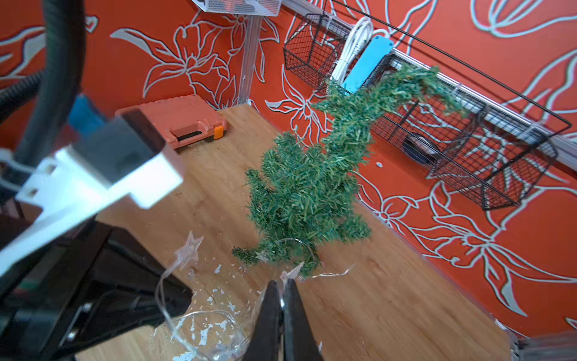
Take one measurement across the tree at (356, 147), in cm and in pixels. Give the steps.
Physical size ≈ 36.0 cm
Edges: (253, 264), (427, 69)
Size in the image = sqrt((427 - 253)^2 + (264 - 69)^2) = 261 px
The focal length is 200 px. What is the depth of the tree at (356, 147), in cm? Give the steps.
Distance = focal length * physical size / size in the image = 200 * 36.0 / 261 = 27.6 cm
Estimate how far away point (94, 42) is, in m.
0.480
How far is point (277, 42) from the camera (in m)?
0.726
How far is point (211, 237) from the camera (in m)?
0.485
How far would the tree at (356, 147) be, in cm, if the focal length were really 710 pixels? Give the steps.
Distance = focal length * physical size / size in the image = 710 * 36.0 / 261 = 97.9 cm
